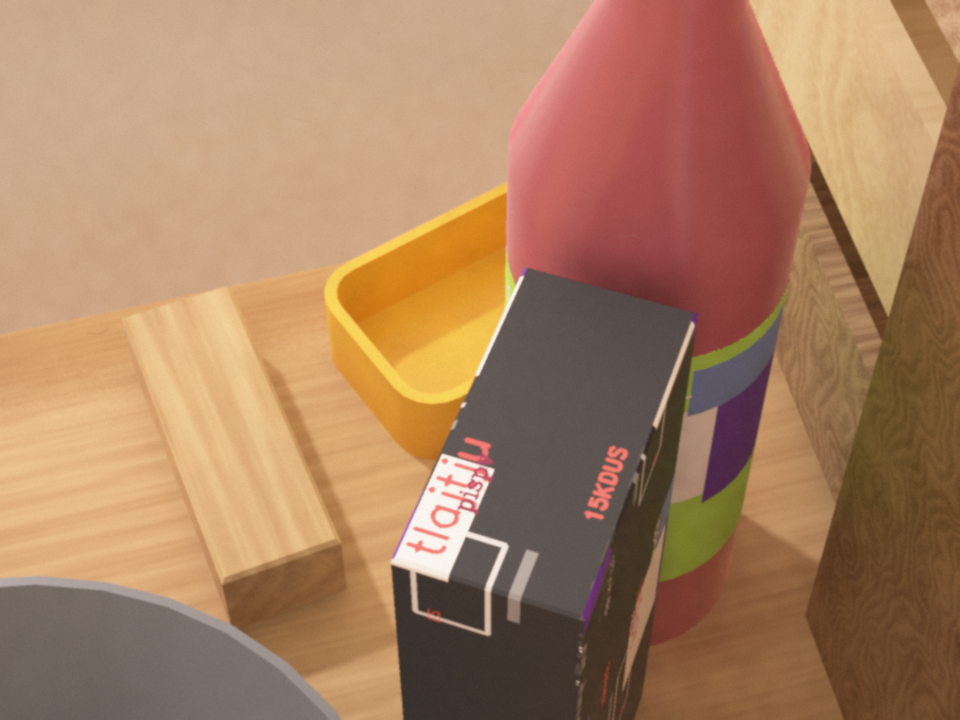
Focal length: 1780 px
1. So how far away from us is the block at 234,458 in this picture?
579 millimeters
2. Please verify whether the lens is less than 200 millimeters from the box at 547,513. (yes/no)
No
3. Pick the farther one: the surface at 938,102 or the surface at 476,290.
The surface at 476,290
